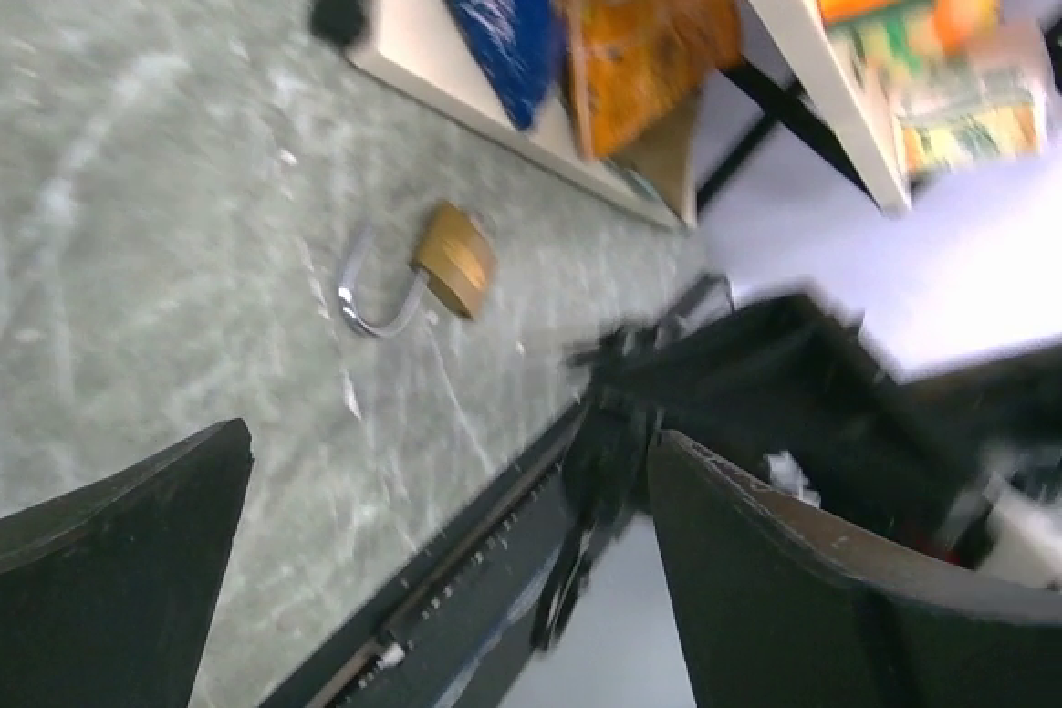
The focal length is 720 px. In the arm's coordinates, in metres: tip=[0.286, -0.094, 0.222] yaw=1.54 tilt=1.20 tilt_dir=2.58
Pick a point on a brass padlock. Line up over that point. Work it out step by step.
Brass padlock: pixel (451, 263)
Going straight down, the gripper lands at: (39, 416)
Gap right in the image ≈ 0.235 m
Gap up in the image ≈ 0.095 m
Image right, in the arm's axes = (cos(yaw), sin(yaw)) = (cos(1.54), sin(1.54)) = (0.031, 1.000)
Image up, in the arm's axes = (-sin(yaw), cos(yaw)) = (-1.000, 0.031)
Move = gap right · image right + gap up · image up = 0.235 · (0.031, 1.000) + 0.095 · (-1.000, 0.031) = (-0.088, 0.238) m
Target = tip + move = (0.286, -0.094) + (-0.088, 0.238) = (0.198, 0.144) m
Length of the move = √((-0.088)² + 0.238²) = 0.254 m
Already lined up (within 0.02 m)? 0.254 ≥ 0.02, so no
